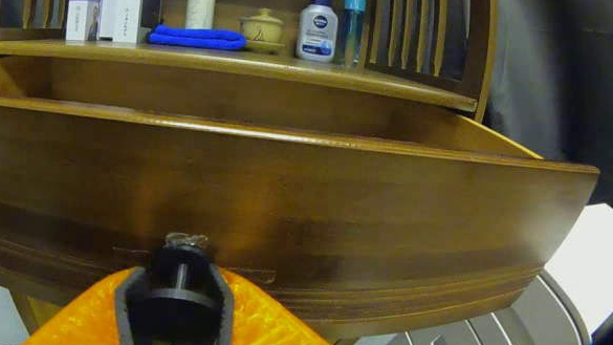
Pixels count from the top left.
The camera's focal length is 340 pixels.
Which object lies further away from the lens, the spot at <115, 57> or the spot at <7, 316>? spot at <7, 316>
Give me the depth of the spot at <221, 38>. (in m) Digits only. 0.434
Please report the distance between the lens and the spot at <292, 102>. (in m) Digits only. 0.382
Need depth of the countertop at pixel <230, 61> from the camera. (in m) Digits only. 0.277
Next, the distance between the spot at <389, 9> and the countertop at pixel <230, 61>. (in m) Digits only. 0.425
what depth is the spot at <389, 9> at
(in m) Digits only. 0.557
